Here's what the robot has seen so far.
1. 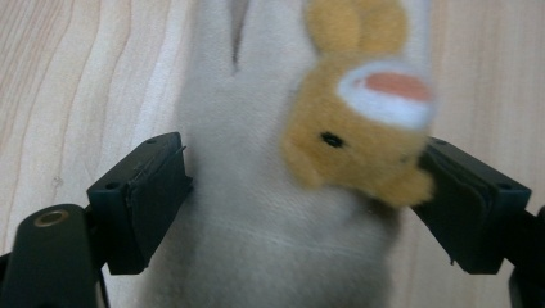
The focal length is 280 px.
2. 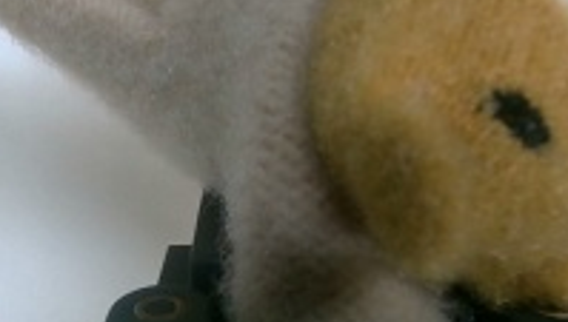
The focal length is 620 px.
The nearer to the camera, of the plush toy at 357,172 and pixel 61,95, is the plush toy at 357,172.
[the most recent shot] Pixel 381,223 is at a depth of 0.067 metres.
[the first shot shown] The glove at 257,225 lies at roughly 0.080 metres from the camera.
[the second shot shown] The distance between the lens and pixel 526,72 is 0.064 metres.
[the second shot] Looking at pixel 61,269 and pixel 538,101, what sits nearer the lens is pixel 538,101.
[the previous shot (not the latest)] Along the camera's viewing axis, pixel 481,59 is 0.135 metres out.
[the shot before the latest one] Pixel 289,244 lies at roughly 0.081 metres from the camera.
